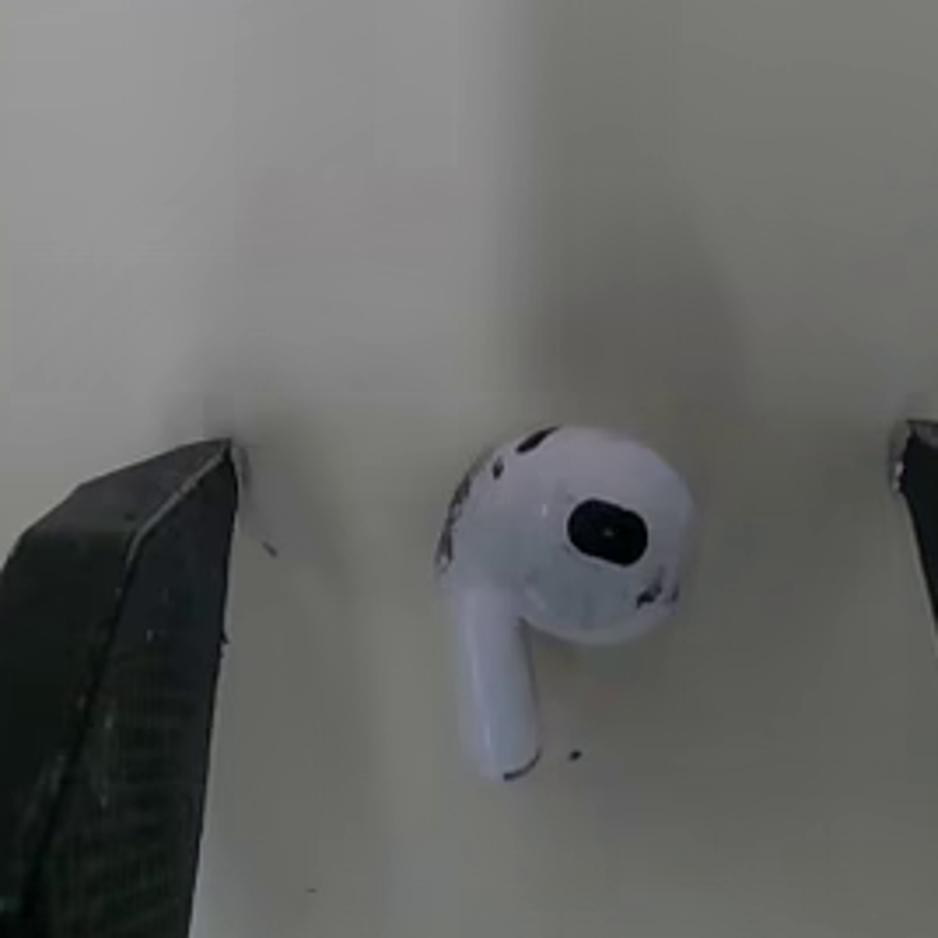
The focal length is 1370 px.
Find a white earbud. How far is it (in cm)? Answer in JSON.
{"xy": [572, 519], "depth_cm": 10.0}
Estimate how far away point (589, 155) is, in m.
0.096
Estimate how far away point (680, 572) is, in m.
0.102
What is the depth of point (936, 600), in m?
0.095
